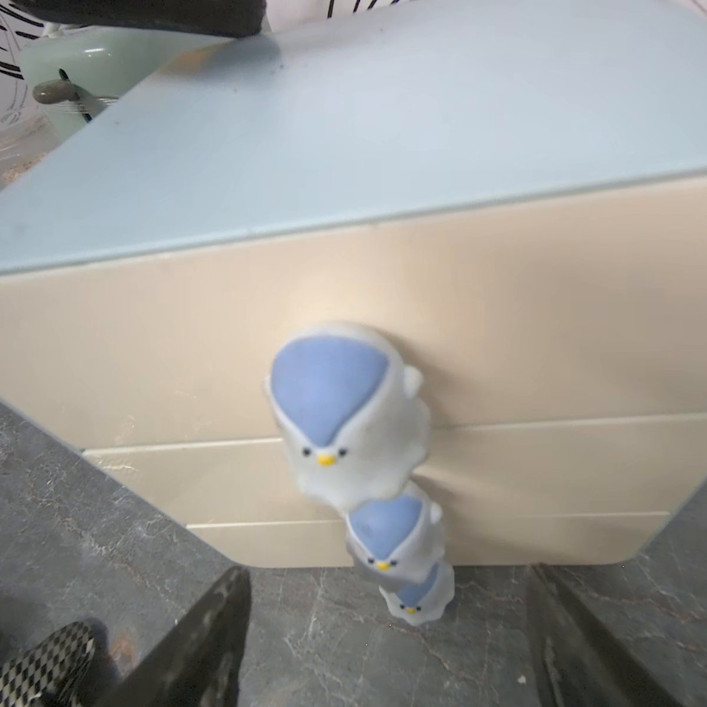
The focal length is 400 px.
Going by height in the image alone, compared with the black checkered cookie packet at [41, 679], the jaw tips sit higher.
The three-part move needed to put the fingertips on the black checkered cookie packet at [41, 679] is 0.14m left, 0.10m down and 0.03m forward.
